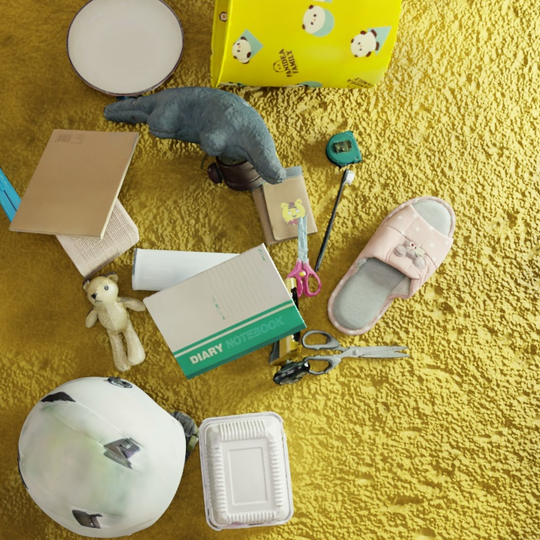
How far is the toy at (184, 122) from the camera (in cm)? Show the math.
Opposite edges: (105, 105), (286, 177)
Real span across the view ≈ 29.8 cm
Span in pixels = √((286 − 105)² + (177 − 105)²) = 195 px
Focal length ≈ 690 px
Depth = focal length × real span ÷ span in pixels = 690 × 29.8 ÷ 195 = 105.4 cm
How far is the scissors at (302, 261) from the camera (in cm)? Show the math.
Opposite edges: (298, 218), (315, 295)
Real span across the view ≈ 12.6 cm
Span in pixels = √((315 − 298)² + (295 − 218)²) = 79 px
Depth = focal length × real span ÷ span in pixels = 690 × 12.6 ÷ 79 = 110.1 cm
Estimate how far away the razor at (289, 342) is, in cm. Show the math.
Opposite edges: (285, 279), (299, 379)
Real span across the view ≈ 15.9 cm
Span in pixels = √((299 − 285)² + (379 − 279)²) = 101 px
Depth = focal length × real span ÷ span in pixels = 690 × 15.9 ÷ 101 = 108.6 cm
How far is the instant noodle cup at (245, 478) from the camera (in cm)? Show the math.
Opposite edges: (239, 414), (251, 527)
Real span across the view ≈ 17.3 cm
Span in pixels = √((251 − 239)² + (527 − 414)²) = 114 px
Depth = focal length × real span ÷ span in pixels = 690 × 17.3 ÷ 114 = 104.7 cm
